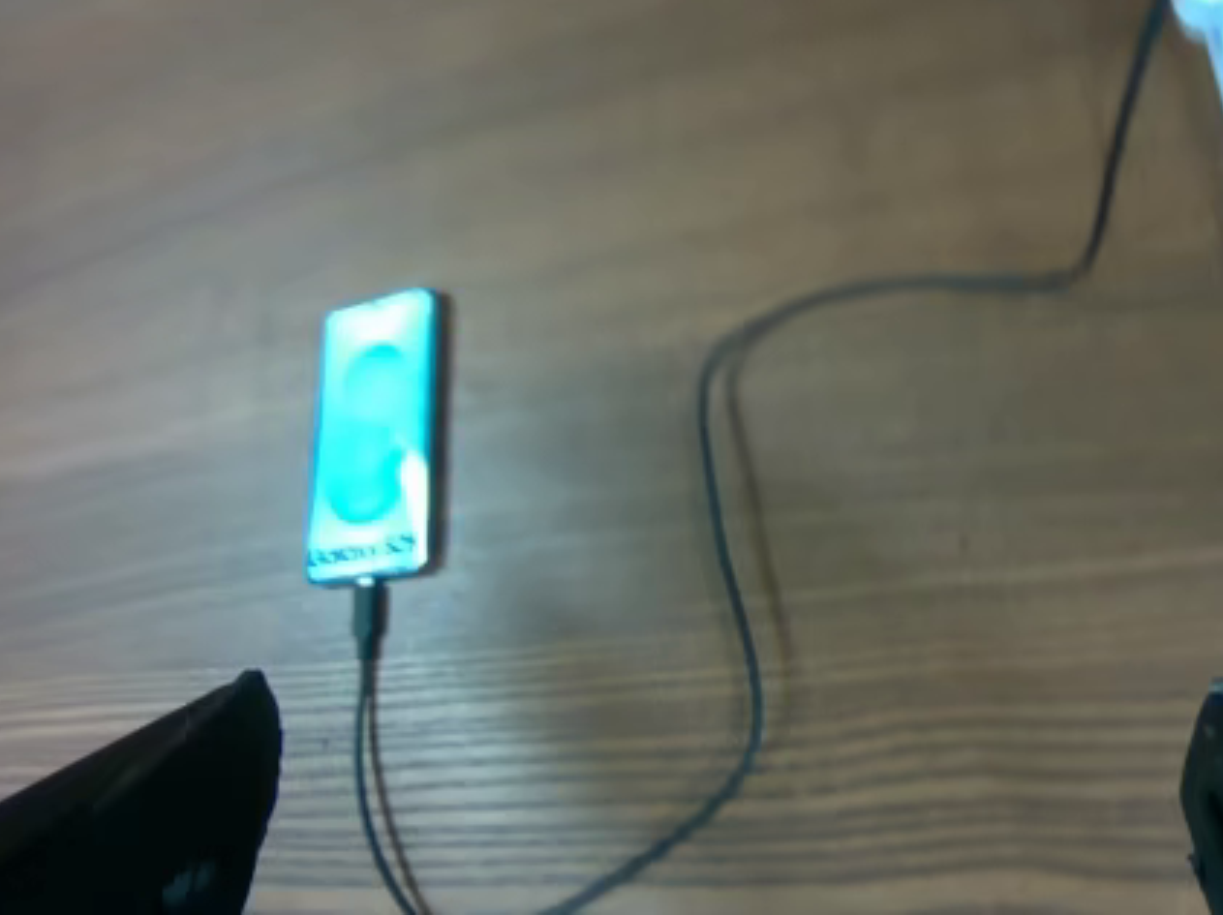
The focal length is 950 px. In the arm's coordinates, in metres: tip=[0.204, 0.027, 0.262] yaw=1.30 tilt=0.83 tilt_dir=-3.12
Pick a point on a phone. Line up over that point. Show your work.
Phone: pixel (373, 533)
Going straight down, the gripper lands at: (961, 739)
Error right in the image ≈ -0.266 m
Error up in the image ≈ 0.088 m
Image right, in the arm's axes = (cos(yaw), sin(yaw)) = (cos(1.30), sin(1.30)) = (0.267, 0.964)
Image up, in the arm's axes = (-sin(yaw), cos(yaw)) = (-0.964, 0.267)
Move = error right × image right + error up × image up = -0.266 × (0.267, 0.964) + 0.088 × (-0.964, 0.267) = (-0.156, -0.233) m
New position = tip + move = (0.204, 0.027) + (-0.156, -0.233) = (0.048, -0.206) m
Distance to move = √((-0.156)² + (-0.233)²) = 0.280 m
Lined up to begin with (within 0.02 m)? 0.280 ≥ 0.02, so no
